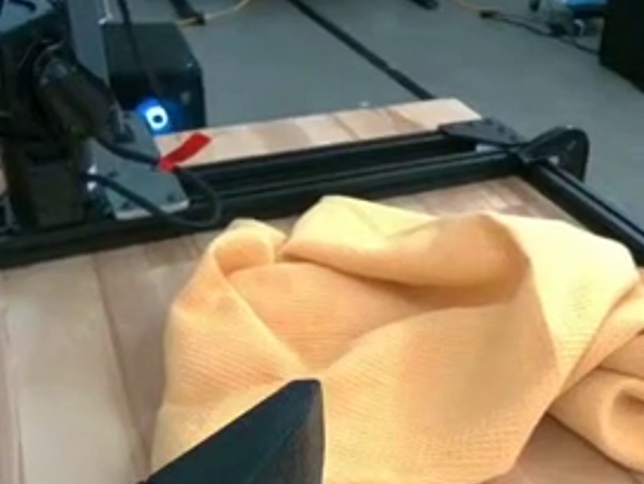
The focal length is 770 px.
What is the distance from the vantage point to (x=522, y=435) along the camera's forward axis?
344 millimetres

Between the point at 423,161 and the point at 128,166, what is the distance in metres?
0.232

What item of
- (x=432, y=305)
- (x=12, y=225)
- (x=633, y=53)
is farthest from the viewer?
(x=633, y=53)

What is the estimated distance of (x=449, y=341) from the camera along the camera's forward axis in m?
0.407

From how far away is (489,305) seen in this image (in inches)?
16.56

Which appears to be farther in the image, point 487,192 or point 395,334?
point 487,192

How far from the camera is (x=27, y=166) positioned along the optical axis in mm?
521

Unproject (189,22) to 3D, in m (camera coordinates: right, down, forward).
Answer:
(-0.633, -1.085, 4.017)

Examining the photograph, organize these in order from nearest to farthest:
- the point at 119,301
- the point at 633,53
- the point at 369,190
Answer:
the point at 119,301 < the point at 369,190 < the point at 633,53

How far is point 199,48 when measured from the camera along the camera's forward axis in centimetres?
366.5

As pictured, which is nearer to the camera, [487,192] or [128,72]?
[487,192]

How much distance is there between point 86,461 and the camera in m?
0.387

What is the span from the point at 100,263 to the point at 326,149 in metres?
0.208

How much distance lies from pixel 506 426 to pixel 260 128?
0.463 meters

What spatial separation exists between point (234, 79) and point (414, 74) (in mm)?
784

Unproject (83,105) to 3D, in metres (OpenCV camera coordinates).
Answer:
(-0.142, -0.082, 0.498)

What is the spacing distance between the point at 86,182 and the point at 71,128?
0.047 m

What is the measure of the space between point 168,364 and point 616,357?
23.4 cm

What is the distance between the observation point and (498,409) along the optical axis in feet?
1.163

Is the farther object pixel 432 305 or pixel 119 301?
pixel 119 301

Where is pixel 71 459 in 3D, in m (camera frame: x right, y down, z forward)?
(-0.119, 0.106, 0.389)

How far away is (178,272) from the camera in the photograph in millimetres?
530

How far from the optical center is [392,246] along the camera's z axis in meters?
0.467
